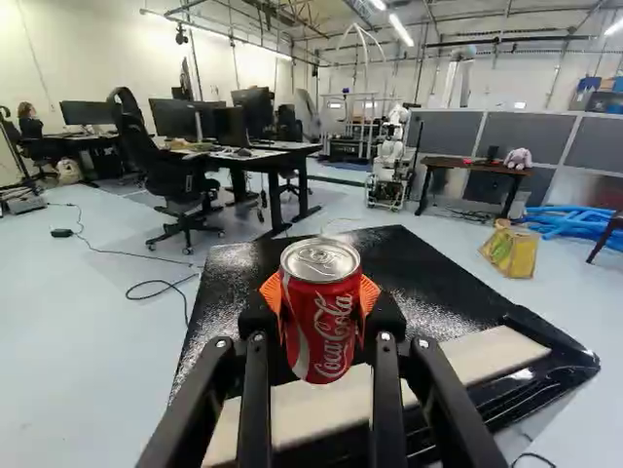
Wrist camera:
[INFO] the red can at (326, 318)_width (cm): 4.4
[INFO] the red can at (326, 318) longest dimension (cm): 11.4
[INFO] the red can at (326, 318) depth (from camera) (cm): 15.4
